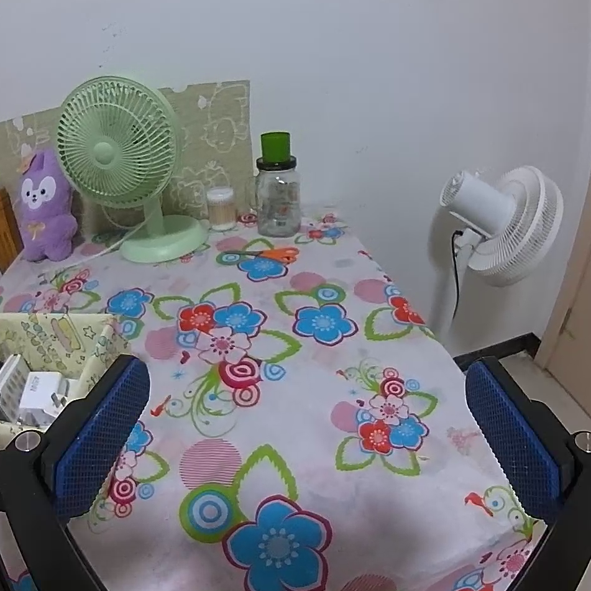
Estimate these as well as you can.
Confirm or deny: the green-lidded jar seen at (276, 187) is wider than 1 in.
Yes

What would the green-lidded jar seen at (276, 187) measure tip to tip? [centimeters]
Maybe 19.0 cm.

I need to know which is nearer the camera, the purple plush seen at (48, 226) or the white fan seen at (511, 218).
It looks like the purple plush is nearer.

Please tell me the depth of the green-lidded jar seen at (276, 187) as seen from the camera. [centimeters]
Maybe 66.4 cm.

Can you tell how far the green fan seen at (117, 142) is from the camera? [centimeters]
Around 49.0 cm.

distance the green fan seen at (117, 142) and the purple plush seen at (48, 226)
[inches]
About 10.8 in, straight-line.

